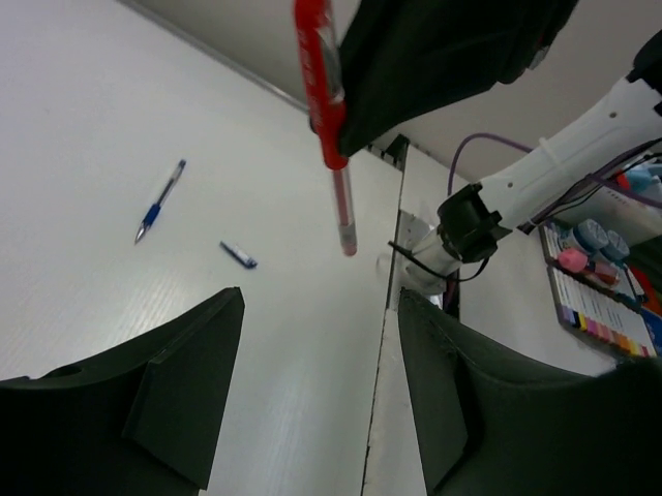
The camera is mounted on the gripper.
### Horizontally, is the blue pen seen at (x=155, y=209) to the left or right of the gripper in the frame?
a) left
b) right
a

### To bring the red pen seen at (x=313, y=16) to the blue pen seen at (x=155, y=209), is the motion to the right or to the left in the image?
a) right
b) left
b

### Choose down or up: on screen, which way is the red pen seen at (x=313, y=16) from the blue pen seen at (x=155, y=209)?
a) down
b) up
b

